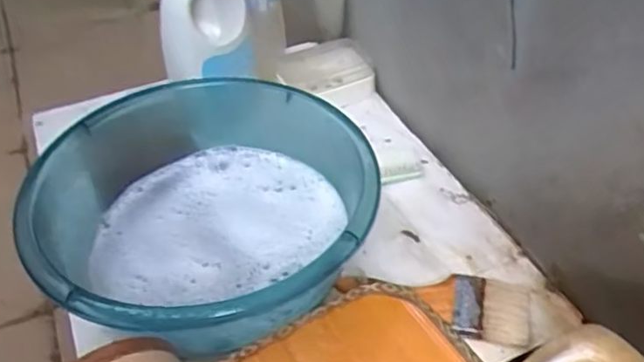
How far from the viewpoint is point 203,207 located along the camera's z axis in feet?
2.165

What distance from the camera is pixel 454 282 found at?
59.7 centimetres

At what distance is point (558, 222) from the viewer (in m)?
0.580

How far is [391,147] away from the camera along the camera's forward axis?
761 millimetres

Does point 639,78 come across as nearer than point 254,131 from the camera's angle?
Yes

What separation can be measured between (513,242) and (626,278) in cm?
14.0

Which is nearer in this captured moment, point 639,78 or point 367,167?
point 639,78

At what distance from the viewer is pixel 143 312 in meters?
0.450

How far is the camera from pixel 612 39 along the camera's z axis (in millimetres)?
433

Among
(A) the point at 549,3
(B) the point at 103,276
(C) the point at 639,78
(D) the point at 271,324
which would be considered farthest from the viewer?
(B) the point at 103,276

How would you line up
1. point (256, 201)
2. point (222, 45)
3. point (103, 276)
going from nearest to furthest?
point (103, 276) < point (256, 201) < point (222, 45)

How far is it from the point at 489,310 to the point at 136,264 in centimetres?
35.1

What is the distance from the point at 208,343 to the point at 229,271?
9.4 centimetres

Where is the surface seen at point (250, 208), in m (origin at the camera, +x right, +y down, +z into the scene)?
(-0.076, 0.030, 0.648)

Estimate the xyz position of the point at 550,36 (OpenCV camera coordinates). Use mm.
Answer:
(189, -120, 495)

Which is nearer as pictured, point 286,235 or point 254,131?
point 286,235

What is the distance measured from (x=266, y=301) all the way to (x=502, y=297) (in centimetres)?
25.4

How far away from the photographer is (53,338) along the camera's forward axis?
1068mm

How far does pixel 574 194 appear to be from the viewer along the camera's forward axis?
541mm

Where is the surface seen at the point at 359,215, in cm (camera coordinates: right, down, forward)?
(3.2, 3.1, 52.4)

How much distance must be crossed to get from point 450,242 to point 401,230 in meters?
0.055

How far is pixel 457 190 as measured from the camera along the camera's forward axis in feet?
2.312

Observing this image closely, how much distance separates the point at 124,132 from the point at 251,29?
0.223m
